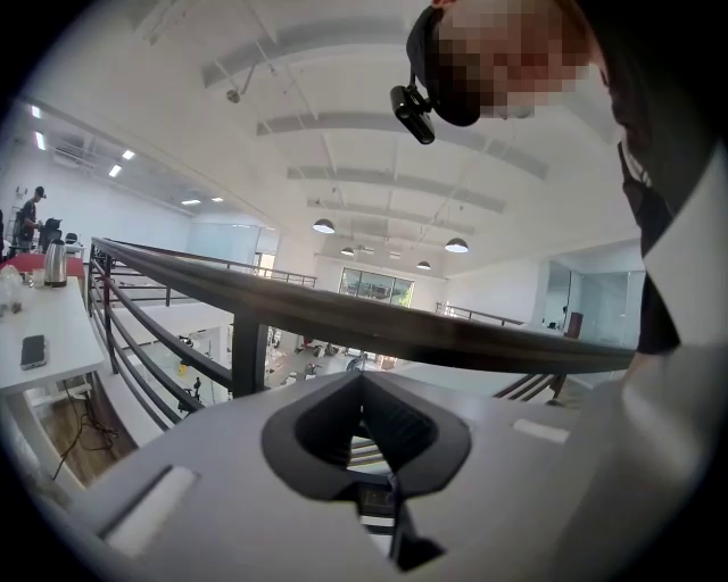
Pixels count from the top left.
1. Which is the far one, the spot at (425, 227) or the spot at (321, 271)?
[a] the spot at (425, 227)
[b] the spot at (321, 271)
[b] the spot at (321, 271)
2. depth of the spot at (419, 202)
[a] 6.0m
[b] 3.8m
[b] 3.8m
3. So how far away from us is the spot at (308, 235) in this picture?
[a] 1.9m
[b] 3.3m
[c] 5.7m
[c] 5.7m
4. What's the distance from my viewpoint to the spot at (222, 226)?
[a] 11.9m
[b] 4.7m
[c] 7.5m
[b] 4.7m
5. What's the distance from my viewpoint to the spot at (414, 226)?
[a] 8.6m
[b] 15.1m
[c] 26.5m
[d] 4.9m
[d] 4.9m
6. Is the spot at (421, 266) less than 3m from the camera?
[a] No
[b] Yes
[a] No
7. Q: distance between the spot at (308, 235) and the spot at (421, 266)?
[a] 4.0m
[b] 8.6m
[a] 4.0m
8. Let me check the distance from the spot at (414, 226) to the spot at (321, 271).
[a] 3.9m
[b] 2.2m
[a] 3.9m
